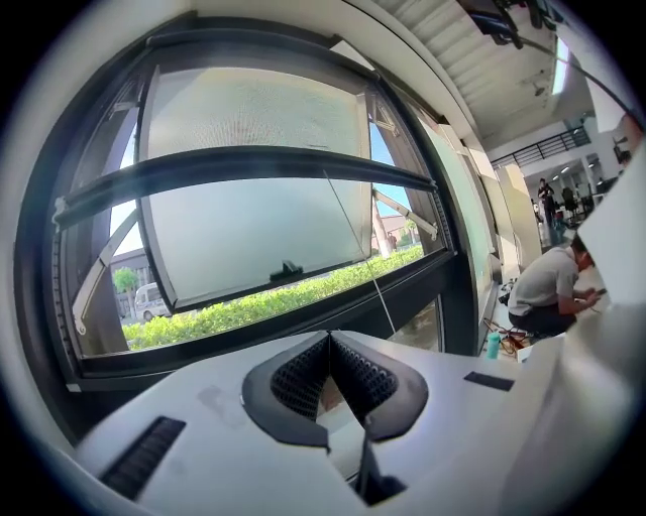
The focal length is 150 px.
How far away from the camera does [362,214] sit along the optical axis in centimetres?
64.0

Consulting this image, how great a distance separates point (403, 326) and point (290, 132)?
24.54 inches

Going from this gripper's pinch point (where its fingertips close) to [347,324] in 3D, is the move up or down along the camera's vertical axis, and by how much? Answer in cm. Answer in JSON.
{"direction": "down", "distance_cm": 2.9}

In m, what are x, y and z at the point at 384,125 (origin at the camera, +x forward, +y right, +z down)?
(0.464, 0.226, -0.512)

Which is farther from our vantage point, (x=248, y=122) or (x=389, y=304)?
(x=248, y=122)

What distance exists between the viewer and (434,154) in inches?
15.11

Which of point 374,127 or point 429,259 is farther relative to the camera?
point 374,127

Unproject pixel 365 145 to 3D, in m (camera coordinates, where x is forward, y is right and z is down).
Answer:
(0.542, 0.166, -0.463)

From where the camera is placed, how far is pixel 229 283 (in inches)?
16.85

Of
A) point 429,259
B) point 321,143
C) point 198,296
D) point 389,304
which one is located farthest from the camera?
point 321,143

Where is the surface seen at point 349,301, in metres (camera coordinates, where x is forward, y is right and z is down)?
(0.191, 0.031, 0.058)

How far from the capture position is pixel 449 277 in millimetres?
368

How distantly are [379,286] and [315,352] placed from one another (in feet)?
0.530

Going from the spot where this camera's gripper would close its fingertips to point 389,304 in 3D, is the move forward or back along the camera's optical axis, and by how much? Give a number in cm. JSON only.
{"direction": "forward", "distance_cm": 11.2}

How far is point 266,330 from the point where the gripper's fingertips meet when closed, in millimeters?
77

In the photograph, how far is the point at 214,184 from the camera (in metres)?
0.352

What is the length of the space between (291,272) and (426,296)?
1.338 feet

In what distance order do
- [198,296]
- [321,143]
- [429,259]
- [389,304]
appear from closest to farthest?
[389,304] → [429,259] → [198,296] → [321,143]

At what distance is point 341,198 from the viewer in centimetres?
57.7

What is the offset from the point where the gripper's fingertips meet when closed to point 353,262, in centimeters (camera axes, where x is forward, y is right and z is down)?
(55.1, 11.5, -2.8)

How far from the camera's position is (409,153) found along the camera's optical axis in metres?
0.419

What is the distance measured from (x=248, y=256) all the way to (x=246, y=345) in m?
0.369

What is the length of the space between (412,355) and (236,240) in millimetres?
482

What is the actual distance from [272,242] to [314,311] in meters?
0.365

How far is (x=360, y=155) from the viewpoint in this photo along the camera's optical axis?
1.858 ft

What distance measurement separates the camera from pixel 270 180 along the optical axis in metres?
0.431
